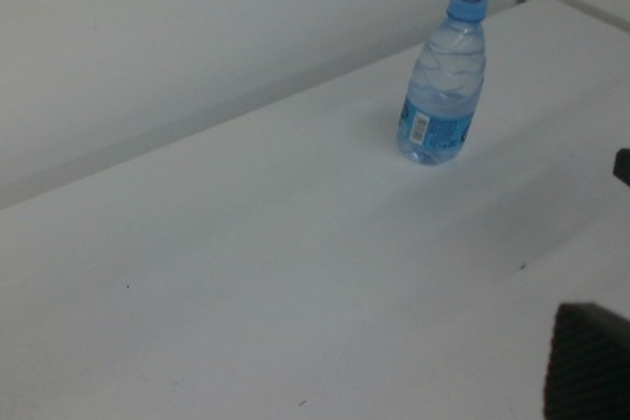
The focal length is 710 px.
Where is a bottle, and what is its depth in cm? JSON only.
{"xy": [446, 81], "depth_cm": 63.5}
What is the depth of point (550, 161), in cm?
68.5
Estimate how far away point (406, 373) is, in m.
0.519
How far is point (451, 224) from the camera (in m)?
0.626
